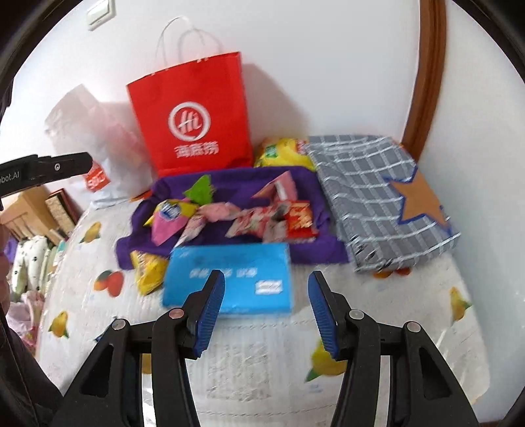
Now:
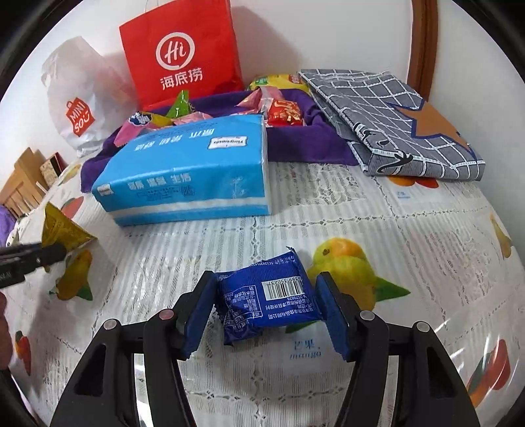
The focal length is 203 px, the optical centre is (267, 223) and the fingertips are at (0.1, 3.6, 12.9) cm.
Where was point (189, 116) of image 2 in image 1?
[215, 205]
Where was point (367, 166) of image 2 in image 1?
[357, 269]
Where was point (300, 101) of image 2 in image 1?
[310, 198]
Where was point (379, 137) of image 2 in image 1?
[367, 250]
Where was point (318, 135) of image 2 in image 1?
[324, 249]
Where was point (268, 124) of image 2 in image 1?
[286, 234]
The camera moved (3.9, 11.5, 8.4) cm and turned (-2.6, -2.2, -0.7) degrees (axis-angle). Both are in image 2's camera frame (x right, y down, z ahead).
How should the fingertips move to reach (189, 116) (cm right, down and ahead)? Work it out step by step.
Match in image 1: (215, 205)
Lens distortion: too large to triangulate
Estimated depth ≈ 25.2 cm
Right of the camera ≈ -11.5 cm
Down from the camera ≈ -15.8 cm
Offset = (right, down, depth) − fingertips = (-11.5, -15.8, 25.2) − (0.1, 3.6, 12.9) = (-11.6, -19.4, 12.3) cm
Between the fingers? no
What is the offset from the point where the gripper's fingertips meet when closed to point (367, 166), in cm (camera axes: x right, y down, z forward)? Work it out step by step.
Match in image 1: (357, 269)
Lens distortion: too large to triangulate
Estimated depth ≈ 18.3 cm
Right of the camera ≈ 10.2 cm
Down from the camera ≈ -5.8 cm
Offset = (right, down, depth) − fingertips = (10.2, -5.8, 18.3) − (0.1, 3.6, 12.9) = (10.1, -9.4, 5.4) cm
Between the fingers? no
